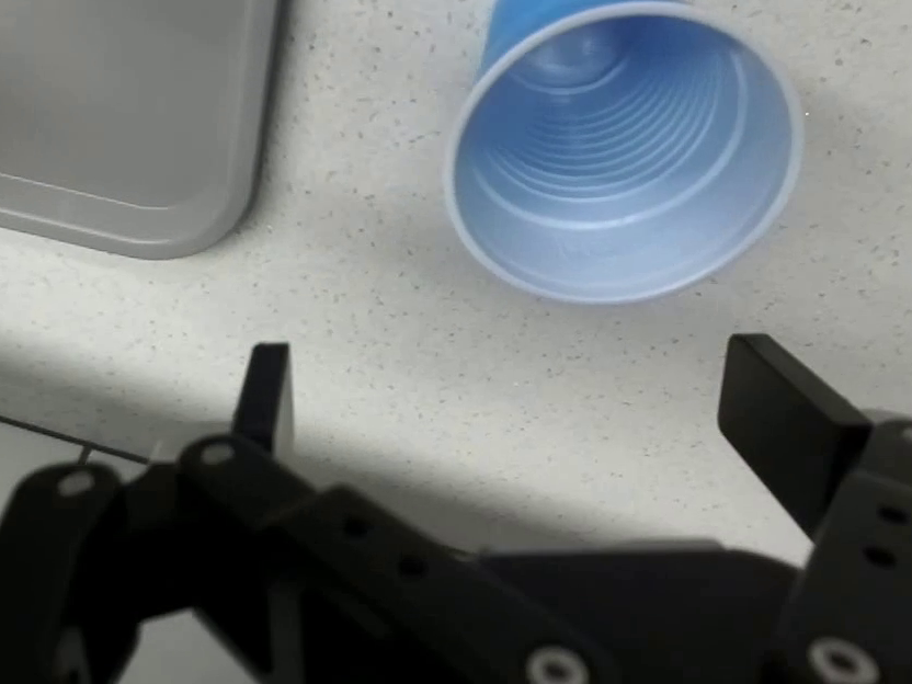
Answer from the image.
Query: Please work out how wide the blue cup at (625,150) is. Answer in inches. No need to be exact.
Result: I'd estimate 3 in.
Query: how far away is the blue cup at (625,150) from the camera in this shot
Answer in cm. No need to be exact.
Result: Around 28 cm.
